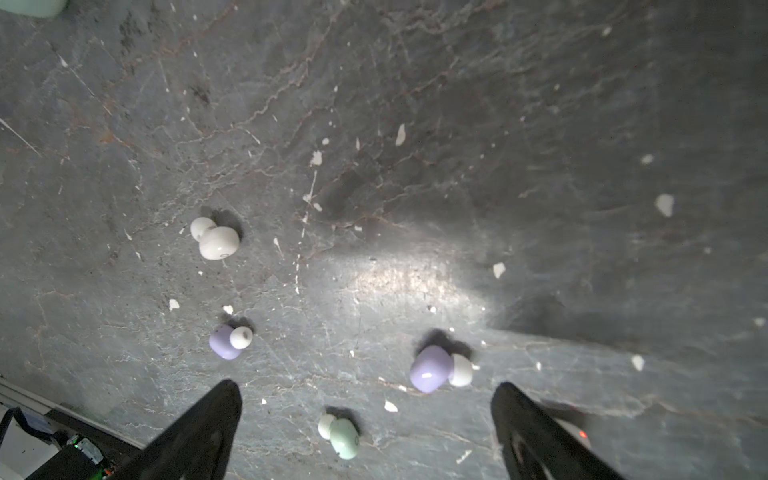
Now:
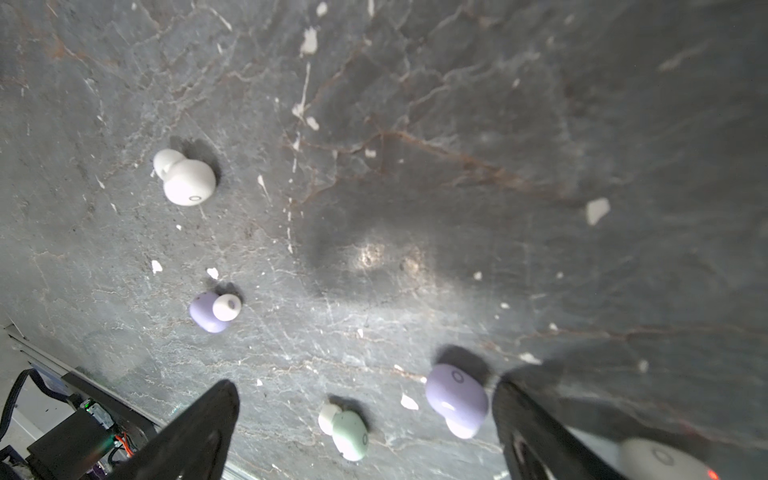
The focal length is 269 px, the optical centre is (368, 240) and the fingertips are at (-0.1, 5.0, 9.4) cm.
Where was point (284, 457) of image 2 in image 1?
[283, 470]
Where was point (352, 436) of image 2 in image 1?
[346, 438]
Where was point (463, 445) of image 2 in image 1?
[432, 437]
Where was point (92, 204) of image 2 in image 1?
[116, 252]
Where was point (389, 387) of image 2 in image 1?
[375, 395]
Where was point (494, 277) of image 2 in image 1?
[443, 310]
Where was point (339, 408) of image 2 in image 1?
[334, 417]
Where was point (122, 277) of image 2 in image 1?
[136, 314]
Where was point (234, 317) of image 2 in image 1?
[247, 345]
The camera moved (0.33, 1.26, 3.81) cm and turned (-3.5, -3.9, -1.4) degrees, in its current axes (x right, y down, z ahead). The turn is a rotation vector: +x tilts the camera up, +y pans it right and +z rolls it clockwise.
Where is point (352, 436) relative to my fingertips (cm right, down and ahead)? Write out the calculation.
Match in image 1: (346, 438)
Lens distortion: small, but non-square pixels can throw off triangulation
Depth ≈ 12.6 cm
Right of the camera ≈ -0.7 cm
Down from the camera ≈ 8.6 cm
From the fingertips = (right, down, depth) − fingertips = (-0.7, 8.6, 12.6) − (-0.1, 5.0, 9.4) = (-0.6, 3.6, 3.2) cm
Between the fingers? no
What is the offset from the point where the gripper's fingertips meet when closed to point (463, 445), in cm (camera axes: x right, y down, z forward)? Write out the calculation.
Match in image 1: (432, 437)
Lens distortion: small, but non-square pixels can throw off triangulation
Depth ≈ 11.4 cm
Right of the camera ≈ 4.1 cm
Down from the camera ≈ 8.1 cm
From the fingertips = (right, down, depth) − fingertips = (4.1, 8.1, 11.4) − (-0.1, 5.0, 9.4) = (4.2, 3.1, 2.0) cm
Between the fingers? no
